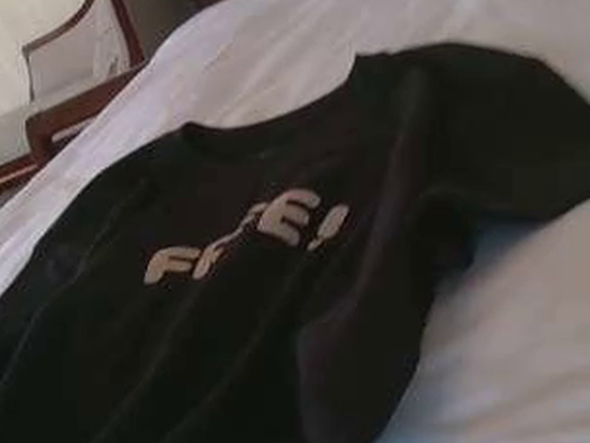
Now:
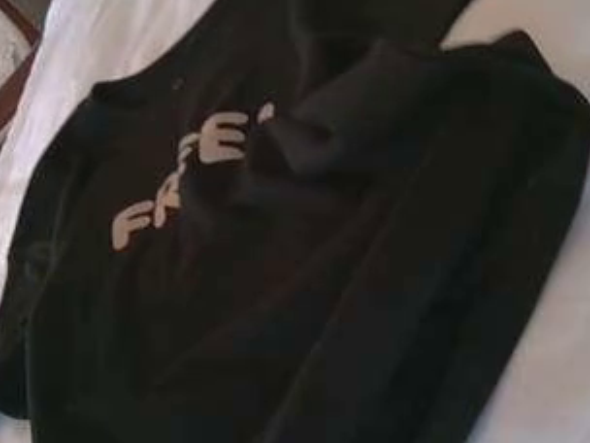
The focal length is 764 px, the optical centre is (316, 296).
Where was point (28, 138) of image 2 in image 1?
[98, 145]
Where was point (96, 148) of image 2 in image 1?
[164, 180]
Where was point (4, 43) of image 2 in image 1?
[108, 53]
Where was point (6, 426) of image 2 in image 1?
out of view
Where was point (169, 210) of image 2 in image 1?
[213, 266]
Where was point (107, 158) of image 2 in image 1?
[171, 194]
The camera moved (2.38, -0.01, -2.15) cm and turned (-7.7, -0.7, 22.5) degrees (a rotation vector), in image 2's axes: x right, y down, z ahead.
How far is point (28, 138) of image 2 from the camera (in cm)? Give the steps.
In image 1: (98, 145)
Lens distortion: small
Without the rotation = (98, 145) rotated by (7.7, 0.7, -22.5) degrees = (40, 135)
Shift in x = 40 - 28 = 12 px
Pixels from centre = 40 - 316 = -276 px
Depth = (focal length * move right - pixels from centre * move ahead) / shift = (764 * 2.38 - (-276) * (-2.15)) / 12 = (1818.32 - 593.4) / 12 = 1224.92 / 12 = 102.1 cm
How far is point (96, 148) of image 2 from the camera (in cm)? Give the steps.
In image 1: (164, 180)
Lens distortion: small
Without the rotation = (164, 180) rotated by (7.7, 0.7, -22.5) degrees = (116, 143)
Shift in x = 116 - 96 = 20 px
Pixels from centre = 116 - 316 = -200 px
Depth = (focal length * move right - pixels from centre * move ahead) / shift = (764 * 2.38 - (-200) * (-2.15)) / 20 = (1818.32 - 430) / 20 = 1388.32 / 20 = 69.4 cm
